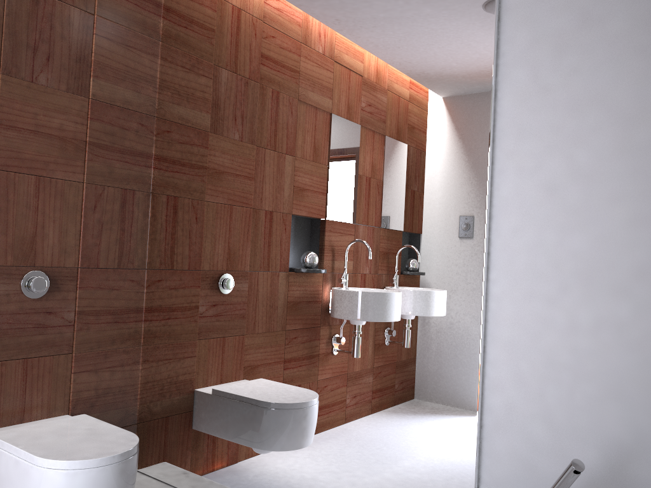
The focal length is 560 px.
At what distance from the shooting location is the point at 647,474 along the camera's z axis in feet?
4.13

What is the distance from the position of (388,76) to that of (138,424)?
1683 millimetres

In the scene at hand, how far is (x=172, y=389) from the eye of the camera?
219 cm

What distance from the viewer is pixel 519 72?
1.48m

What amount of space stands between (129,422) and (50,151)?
1.10m

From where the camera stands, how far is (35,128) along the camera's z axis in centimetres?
196

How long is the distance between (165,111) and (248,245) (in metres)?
0.74

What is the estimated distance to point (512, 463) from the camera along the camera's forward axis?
4.71 ft

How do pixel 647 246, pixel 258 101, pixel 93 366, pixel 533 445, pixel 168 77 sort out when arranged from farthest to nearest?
pixel 168 77 → pixel 93 366 → pixel 258 101 → pixel 533 445 → pixel 647 246

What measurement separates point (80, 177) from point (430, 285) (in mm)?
1361

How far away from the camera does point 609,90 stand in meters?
1.35

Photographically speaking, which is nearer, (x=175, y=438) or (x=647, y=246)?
(x=647, y=246)

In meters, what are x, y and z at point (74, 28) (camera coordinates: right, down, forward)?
(-0.92, -0.79, 2.06)

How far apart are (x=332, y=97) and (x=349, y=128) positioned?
129mm

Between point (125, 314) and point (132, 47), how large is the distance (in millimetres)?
1067

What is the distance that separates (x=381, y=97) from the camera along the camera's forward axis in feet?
5.58

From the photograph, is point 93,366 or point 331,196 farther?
point 93,366

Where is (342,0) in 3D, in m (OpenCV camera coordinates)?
(0.06, -0.78, 1.81)

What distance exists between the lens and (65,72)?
2.04 meters

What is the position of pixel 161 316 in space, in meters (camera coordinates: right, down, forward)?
(-0.66, 0.29, 2.26)

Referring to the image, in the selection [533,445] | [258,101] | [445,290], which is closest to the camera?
[533,445]

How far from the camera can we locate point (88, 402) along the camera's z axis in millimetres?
2135

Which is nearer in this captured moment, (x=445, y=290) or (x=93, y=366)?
(x=445, y=290)
